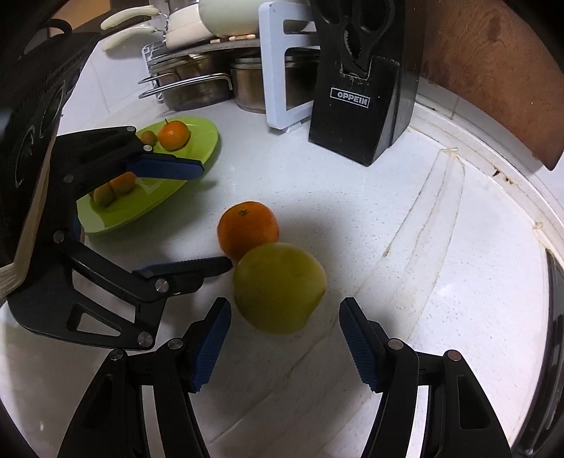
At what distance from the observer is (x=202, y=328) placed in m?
0.084

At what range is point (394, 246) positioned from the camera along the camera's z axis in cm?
15.7

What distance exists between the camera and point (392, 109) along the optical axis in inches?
6.42

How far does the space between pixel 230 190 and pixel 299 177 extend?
0.219 ft

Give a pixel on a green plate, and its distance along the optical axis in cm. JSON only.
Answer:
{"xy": [197, 140], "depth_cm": 22.7}

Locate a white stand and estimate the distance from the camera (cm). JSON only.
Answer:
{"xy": [278, 70], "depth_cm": 17.1}

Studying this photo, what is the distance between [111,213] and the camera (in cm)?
17.7

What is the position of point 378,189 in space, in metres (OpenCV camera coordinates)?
(0.089, -0.051, 0.192)

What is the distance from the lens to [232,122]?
0.278m

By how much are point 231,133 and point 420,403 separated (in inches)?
13.36

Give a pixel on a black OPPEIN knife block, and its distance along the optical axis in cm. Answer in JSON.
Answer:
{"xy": [356, 98], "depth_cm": 16.4}

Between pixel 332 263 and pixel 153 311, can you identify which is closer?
pixel 153 311

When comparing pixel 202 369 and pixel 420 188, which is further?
pixel 420 188

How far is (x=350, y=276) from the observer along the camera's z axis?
0.475 feet

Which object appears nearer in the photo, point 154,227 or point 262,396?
point 262,396

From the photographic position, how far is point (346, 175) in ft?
0.665

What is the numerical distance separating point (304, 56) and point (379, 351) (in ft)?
0.960

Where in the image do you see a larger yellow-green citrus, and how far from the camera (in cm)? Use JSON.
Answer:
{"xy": [278, 287], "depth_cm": 9.6}

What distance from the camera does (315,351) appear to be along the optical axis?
0.118m

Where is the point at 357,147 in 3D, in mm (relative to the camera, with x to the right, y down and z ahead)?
(74, -97, 200)

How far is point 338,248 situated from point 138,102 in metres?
0.544
